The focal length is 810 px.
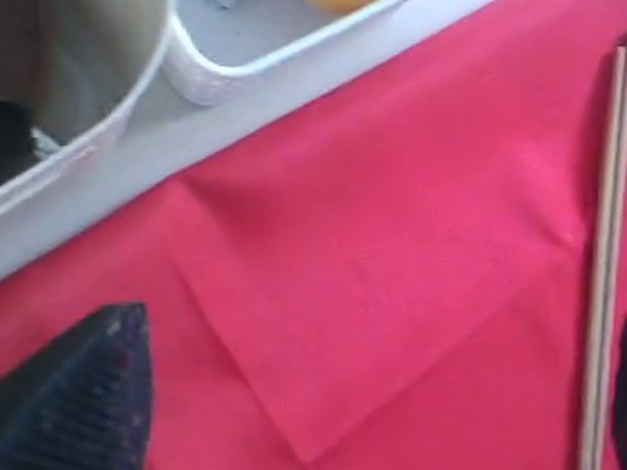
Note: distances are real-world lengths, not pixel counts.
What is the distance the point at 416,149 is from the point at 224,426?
0.510 ft

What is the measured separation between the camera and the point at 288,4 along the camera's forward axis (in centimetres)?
38.7

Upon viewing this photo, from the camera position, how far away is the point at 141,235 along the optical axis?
36.1 centimetres

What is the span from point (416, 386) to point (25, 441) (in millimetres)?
318

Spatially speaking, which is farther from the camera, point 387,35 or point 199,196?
point 387,35

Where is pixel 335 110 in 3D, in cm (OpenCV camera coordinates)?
(1.0, -6.0, 39.1)

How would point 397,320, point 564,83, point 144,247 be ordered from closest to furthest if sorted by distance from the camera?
point 144,247
point 397,320
point 564,83

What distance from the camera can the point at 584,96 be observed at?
1.397ft

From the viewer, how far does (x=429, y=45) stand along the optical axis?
0.410 metres

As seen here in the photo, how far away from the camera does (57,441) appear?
0.093 meters

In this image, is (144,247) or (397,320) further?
(397,320)

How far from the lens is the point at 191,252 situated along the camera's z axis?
36.7 cm

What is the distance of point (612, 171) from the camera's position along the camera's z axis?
419 millimetres

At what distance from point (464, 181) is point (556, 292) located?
0.244ft

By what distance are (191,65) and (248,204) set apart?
8.5 cm

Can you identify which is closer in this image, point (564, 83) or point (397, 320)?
point (397, 320)

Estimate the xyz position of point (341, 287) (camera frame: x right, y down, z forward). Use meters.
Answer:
(0.013, 0.024, 0.385)

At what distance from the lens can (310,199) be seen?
1.262 ft

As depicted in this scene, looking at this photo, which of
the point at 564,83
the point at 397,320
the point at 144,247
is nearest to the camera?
the point at 144,247

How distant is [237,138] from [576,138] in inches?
7.10

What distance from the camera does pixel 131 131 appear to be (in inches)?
14.70

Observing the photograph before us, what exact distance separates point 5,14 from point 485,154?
230 millimetres

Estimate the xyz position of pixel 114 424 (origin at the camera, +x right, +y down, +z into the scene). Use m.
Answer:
(-0.025, 0.024, 0.109)
